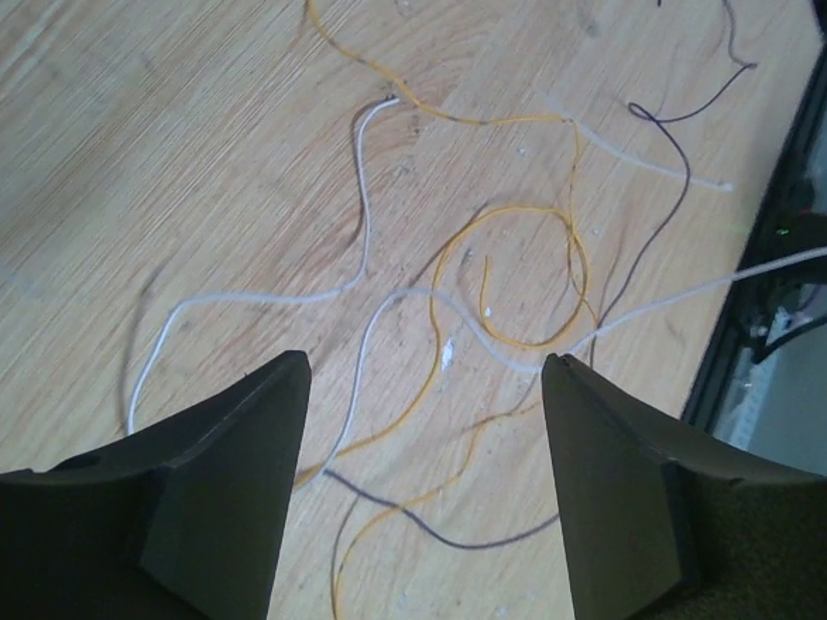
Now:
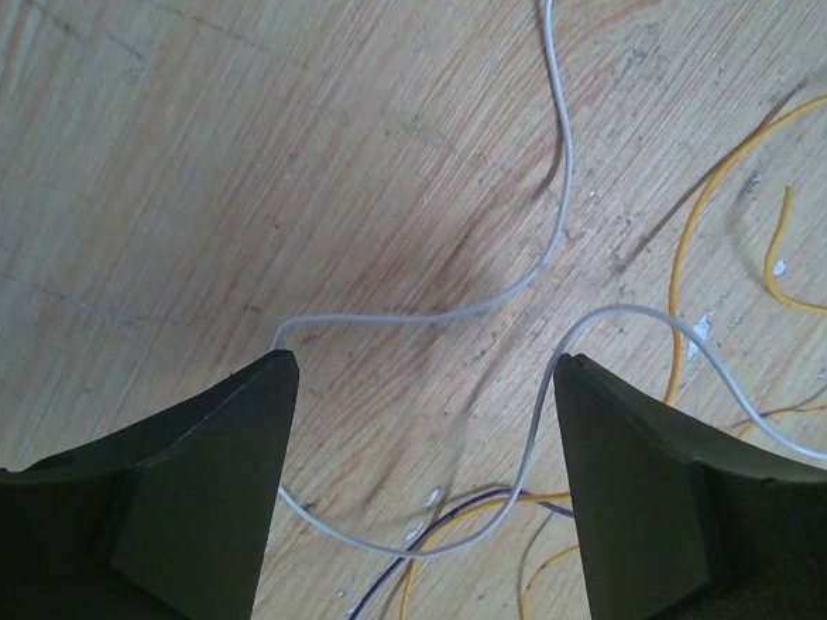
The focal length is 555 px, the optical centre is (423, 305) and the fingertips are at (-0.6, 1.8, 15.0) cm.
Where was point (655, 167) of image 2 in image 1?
[415, 236]
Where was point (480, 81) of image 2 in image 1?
[318, 166]
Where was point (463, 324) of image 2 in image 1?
[299, 327]
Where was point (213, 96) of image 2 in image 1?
[149, 138]
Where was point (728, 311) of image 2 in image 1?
[462, 338]
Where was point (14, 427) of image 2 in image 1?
out of view
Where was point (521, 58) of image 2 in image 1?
[342, 158]
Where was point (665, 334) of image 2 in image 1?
[427, 350]
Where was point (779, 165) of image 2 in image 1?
[481, 247]
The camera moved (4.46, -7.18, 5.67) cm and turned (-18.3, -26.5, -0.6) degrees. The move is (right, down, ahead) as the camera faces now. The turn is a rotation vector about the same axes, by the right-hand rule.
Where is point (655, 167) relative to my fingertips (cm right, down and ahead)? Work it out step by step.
Same point in image 1: (415, 236)
Lens distortion: small
Without the rotation = (415, 236) rotated by (18.3, 26.5, 0.6) degrees = (709, 19)
Disparity in y = 19 - 167 = -148 px
Pixels from centre = 19 - 305 = -286 px
Depth = (focal length * move down - pixels from centre * move ahead) / disparity = (555 * (-7.18) - (-286) * 5.67) / (-148) = (-3984.9 - (-1621.62)) / (-148) = -2363.28 / (-148) = 16.0 cm
Right of the camera = (x - centre x) * depth / focal length = (655 - 423) * 16.0 / 555 = 6.7 cm
Down from the camera = (y - centre y) * depth / focal length = (167 - 305) * 16.0 / 555 = -4.0 cm
From the fingertips = (right, down, depth) - fingertips = (6.7, -4.0, 16.0) - (-0.6, 1.8, 15.0) = (7.3, -5.8, 1.0) cm
Between the fingers? no
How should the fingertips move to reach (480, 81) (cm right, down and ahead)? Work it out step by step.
Same point in image 1: (318, 166)
Lens distortion: small
Without the rotation = (318, 166) rotated by (18.3, 26.5, 0.6) degrees = (589, -56)
Disparity in y = -56 - 81 = -137 px
Pixels from centre = -56 - 305 = -361 px
Depth = (focal length * move down - pixels from centre * move ahead) / disparity = (555 * (-7.18) - (-361) * 5.67) / (-137) = (-3984.9 - (-2046.87)) / (-137) = -1938.03 / (-137) = 14.1 cm
Right of the camera = (x - centre x) * depth / focal length = (480 - 423) * 14.1 / 555 = 1.4 cm
Down from the camera = (y - centre y) * depth / focal length = (81 - 305) * 14.1 / 555 = -5.7 cm
From the fingertips = (right, down, depth) - fingertips = (1.4, -5.7, 14.1) - (-0.6, 1.8, 15.0) = (2.0, -7.5, -0.9) cm
Between the fingers? no
